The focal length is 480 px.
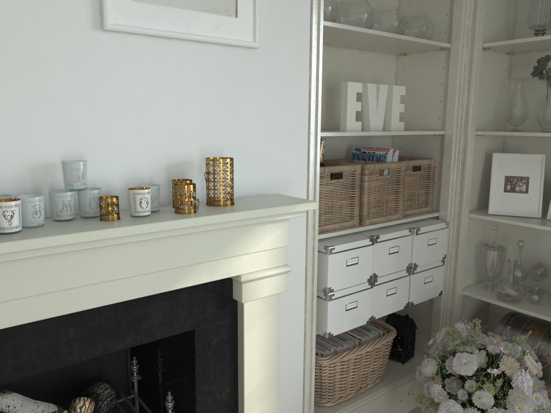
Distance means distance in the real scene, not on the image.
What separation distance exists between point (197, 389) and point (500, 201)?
1711mm

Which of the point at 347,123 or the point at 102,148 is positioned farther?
the point at 347,123

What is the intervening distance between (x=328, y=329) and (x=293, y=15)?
1184mm

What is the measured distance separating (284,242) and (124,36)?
0.76 meters

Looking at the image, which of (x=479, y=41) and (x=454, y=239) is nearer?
(x=479, y=41)

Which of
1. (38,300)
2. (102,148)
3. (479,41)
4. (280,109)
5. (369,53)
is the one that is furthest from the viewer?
(369,53)

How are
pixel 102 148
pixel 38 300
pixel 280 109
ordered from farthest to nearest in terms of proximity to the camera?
pixel 280 109
pixel 102 148
pixel 38 300

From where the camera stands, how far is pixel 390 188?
2.20 meters

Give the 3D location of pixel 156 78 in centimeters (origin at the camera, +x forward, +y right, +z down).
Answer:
(136, -34, -36)

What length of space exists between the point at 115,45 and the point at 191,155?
1.21 feet

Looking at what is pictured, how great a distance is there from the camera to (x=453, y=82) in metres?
2.27

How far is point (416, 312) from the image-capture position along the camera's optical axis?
8.57 feet

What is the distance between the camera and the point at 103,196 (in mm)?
1311

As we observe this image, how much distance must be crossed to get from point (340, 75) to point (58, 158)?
1.48 metres

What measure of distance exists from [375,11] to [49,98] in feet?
4.86

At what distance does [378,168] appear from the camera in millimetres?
2083

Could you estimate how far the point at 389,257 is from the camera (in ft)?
6.91

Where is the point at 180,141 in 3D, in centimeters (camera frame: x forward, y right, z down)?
(143, -28, -20)

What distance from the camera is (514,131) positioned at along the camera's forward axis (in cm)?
232

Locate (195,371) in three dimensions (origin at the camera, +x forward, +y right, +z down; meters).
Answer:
(1.44, -0.24, 0.50)

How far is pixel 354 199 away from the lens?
2.06 m

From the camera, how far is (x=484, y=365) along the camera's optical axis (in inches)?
71.5

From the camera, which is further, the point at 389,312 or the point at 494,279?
the point at 494,279
